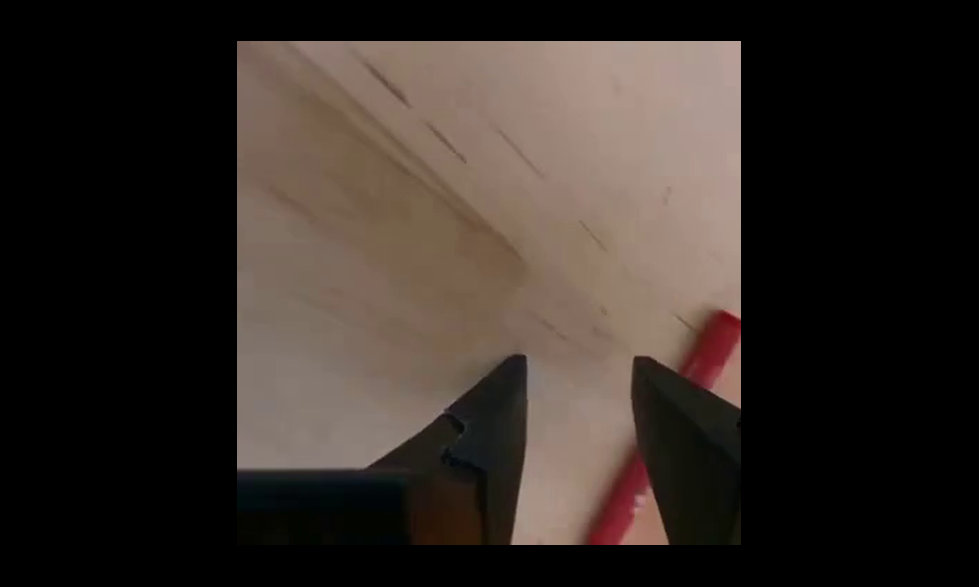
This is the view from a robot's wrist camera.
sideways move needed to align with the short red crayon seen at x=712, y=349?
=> 3.5 cm to the right
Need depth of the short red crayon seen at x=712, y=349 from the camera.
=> About 12.2 cm
